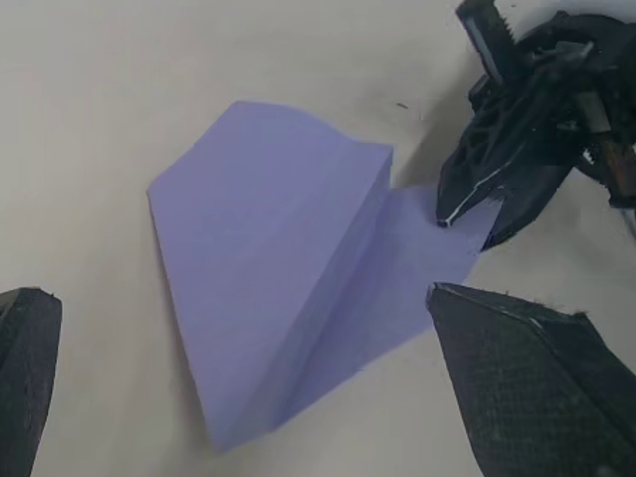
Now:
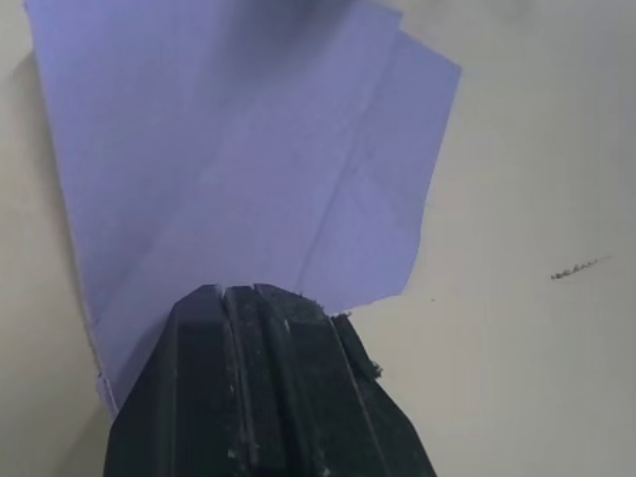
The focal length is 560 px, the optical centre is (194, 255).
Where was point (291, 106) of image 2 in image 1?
[394, 285]
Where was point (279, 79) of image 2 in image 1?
[388, 267]
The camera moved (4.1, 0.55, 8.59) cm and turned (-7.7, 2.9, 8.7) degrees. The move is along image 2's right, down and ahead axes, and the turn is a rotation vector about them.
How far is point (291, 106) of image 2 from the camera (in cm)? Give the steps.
Same point in image 1: (394, 285)
Lens distortion: small
Corrected for the turn = (394, 285) rotated by (7.7, -2.9, -8.7) degrees = (360, 182)
Parallax in y = 182 − 106 = 76 px
Pixels from centre = 182 − 255 = -73 px
Depth = (focal length × move down − pixels from centre × move ahead) / parallax = (560 × 0.55 − (-73) × 8.59) / 76 = (308 − (-627.07)) / 76 = 935.07 / 76 = 12.3 cm
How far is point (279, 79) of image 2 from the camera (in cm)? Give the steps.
Same point in image 1: (388, 267)
Lens distortion: small
Corrected for the turn = (388, 267) rotated by (7.7, -2.9, -8.7) degrees = (352, 165)
Parallax in y = 165 − 79 = 86 px
Pixels from centre = 165 − 255 = -90 px
Depth = (focal length × move down − pixels from centre × move ahead) / parallax = (560 × 0.55 − (-90) × 8.59) / 86 = (308 − (-773.1)) / 86 = 1081.1 / 86 = 12.6 cm
